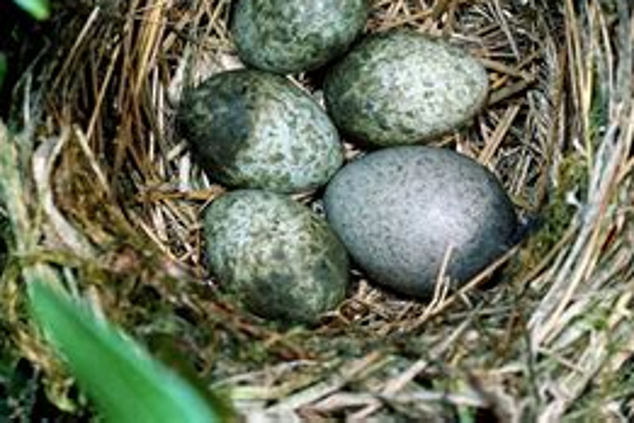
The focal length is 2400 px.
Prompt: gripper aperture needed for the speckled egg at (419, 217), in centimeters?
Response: Maybe 1.9 centimeters.

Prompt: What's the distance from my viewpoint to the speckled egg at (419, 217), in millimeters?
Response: 301 millimeters.

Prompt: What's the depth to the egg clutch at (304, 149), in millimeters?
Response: The camera is 313 millimeters from the egg clutch at (304, 149).

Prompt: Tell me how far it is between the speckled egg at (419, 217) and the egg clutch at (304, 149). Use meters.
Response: Best guess: 0.021 meters.

